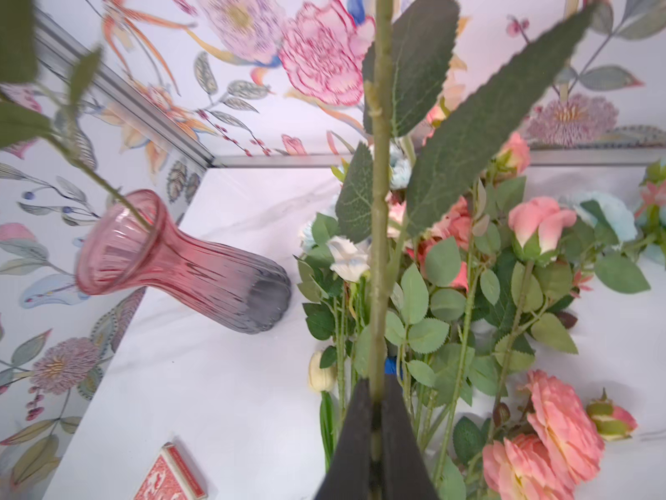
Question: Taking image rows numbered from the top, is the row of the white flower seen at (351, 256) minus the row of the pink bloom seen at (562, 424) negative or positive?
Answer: negative

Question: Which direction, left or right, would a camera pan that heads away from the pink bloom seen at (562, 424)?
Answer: left

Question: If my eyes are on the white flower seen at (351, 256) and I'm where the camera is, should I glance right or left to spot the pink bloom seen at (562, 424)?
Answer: right

